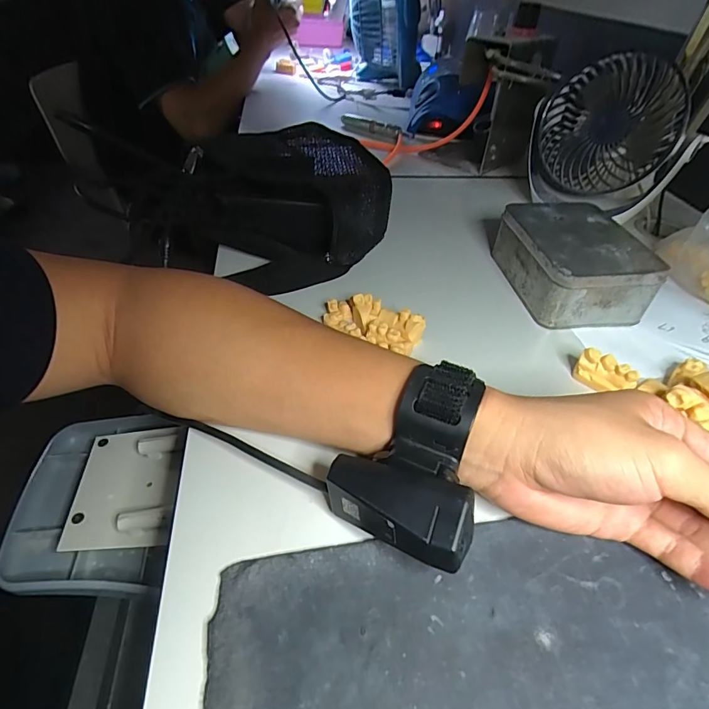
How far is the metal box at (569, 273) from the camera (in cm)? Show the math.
Opposite edges: (497, 266), (667, 266)
Actual span ~ 14.7 cm
Apparent span = 667 - 497 = 170 px
Focal length ~ 430 px
Distance = focal length * actual span / apparent span = 430 * 14.7 / 170 = 37.2 cm
